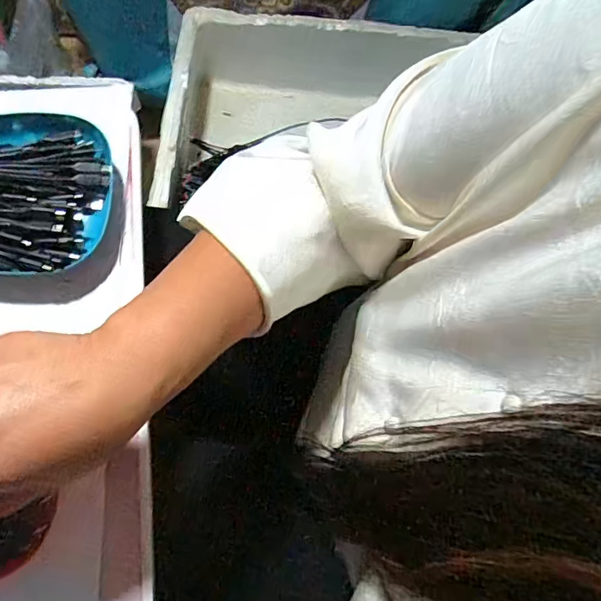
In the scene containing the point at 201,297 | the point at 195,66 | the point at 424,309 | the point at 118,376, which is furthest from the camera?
the point at 195,66

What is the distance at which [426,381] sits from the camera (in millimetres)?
303

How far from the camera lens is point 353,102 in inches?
36.84

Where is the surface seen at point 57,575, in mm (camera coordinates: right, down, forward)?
(-158, 176, 305)

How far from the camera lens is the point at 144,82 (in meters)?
0.827

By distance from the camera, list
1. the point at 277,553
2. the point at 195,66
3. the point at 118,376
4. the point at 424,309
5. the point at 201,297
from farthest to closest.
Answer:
the point at 195,66 > the point at 277,553 > the point at 424,309 > the point at 201,297 > the point at 118,376

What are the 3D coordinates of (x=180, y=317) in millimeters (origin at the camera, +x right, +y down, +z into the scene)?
(-65, 8, 253)

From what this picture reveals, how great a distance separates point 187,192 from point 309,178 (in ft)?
1.444

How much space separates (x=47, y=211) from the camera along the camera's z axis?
0.335 meters

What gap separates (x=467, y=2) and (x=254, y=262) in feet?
2.490

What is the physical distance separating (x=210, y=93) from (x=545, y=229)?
755mm

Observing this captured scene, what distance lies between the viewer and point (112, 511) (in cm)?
32.7

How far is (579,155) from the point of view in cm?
24.3

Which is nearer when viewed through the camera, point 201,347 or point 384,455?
point 201,347

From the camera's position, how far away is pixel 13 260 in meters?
0.319

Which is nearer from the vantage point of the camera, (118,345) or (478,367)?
(118,345)

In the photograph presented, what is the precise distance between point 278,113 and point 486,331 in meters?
0.761

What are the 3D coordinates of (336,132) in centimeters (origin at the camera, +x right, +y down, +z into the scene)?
(2.0, -11.4, 34.1)

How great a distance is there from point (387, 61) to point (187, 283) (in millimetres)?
748

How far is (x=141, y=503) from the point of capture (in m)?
0.326

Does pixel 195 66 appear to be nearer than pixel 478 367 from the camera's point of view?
No

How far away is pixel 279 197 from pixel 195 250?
0.274 ft

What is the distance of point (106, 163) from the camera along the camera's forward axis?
1.220ft
